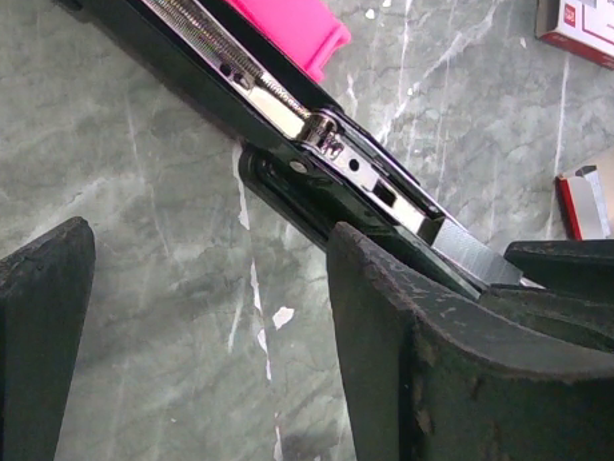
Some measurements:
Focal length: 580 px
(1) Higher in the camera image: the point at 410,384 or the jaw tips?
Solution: In the camera image, the jaw tips appear higher than the point at 410,384.
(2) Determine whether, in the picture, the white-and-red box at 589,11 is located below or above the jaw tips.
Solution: In the picture, the white-and-red box at 589,11 is above the jaw tips.
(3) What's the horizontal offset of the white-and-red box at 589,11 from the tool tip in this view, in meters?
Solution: From here, 0.179 meters to the right.
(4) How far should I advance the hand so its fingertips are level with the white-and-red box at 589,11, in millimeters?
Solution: 155 millimeters in the pointing direction.
